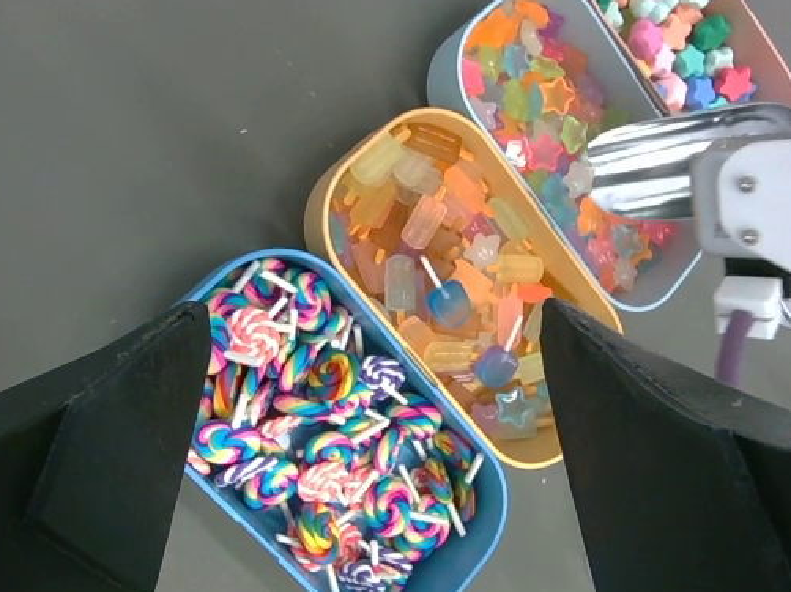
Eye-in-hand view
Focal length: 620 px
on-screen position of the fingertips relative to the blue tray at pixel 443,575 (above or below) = above
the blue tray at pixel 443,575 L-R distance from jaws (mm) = right: 36
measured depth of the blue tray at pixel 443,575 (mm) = 300
